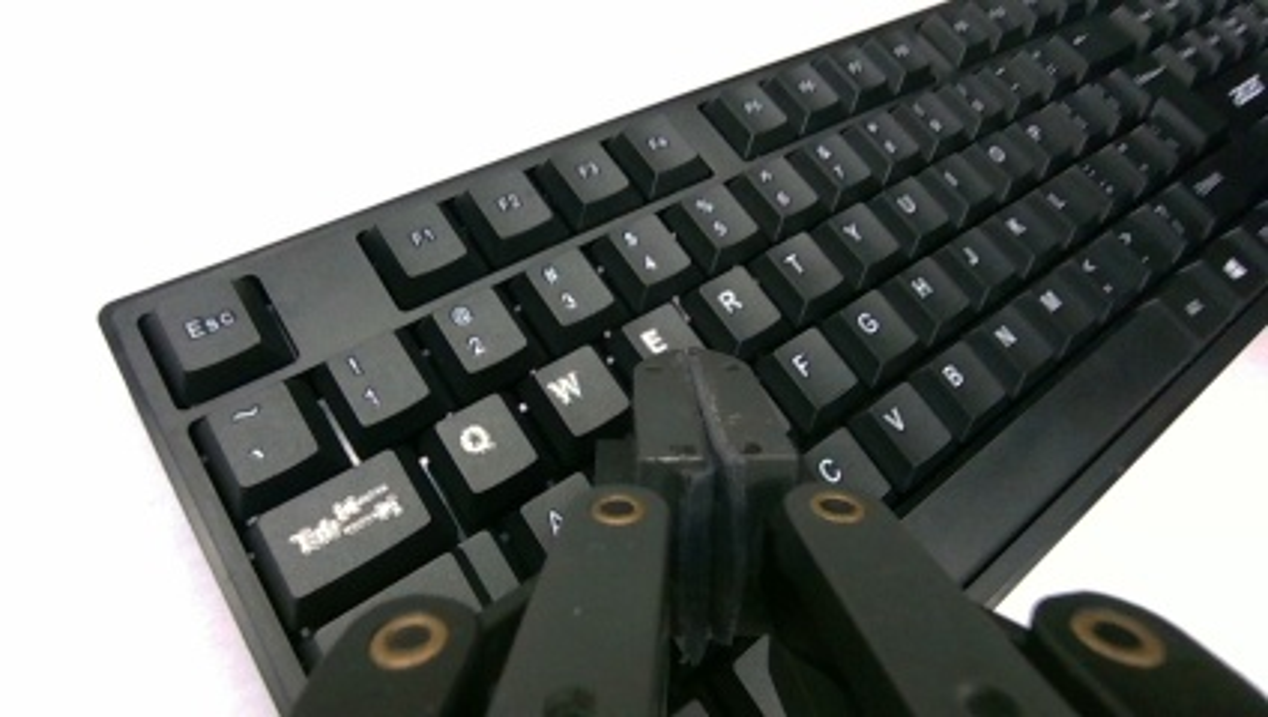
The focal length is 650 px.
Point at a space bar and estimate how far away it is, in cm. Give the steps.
Pixel: (991, 497)
Opposite edges: (1027, 409), (1080, 466)
Span in the image = √((1080 − 1027)² + (466 − 409)²) = 78 px
Real span ≈ 1.5 cm
Depth = focal length × real span ÷ span in the image = 650 × 1.5 ÷ 78 = 12.5 cm
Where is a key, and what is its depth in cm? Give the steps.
Pixel: (345, 536)
Opposite edges: (320, 484), (376, 590)
Span in the image = √((376 − 320)² + (590 − 484)²) = 120 px
Real span ≈ 1.8 cm
Depth = focal length × real span ÷ span in the image = 650 × 1.8 ÷ 120 = 9.8 cm
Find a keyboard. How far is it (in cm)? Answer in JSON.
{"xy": [838, 288], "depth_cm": 13.7}
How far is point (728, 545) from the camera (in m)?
0.077
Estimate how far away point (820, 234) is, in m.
0.146
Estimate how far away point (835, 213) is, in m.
0.152
